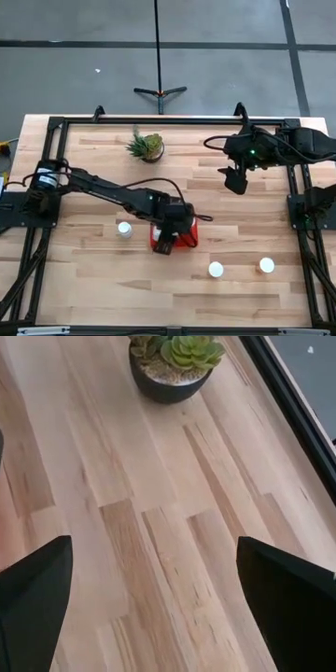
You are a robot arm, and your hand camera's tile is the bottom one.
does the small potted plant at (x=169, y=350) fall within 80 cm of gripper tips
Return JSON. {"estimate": true}
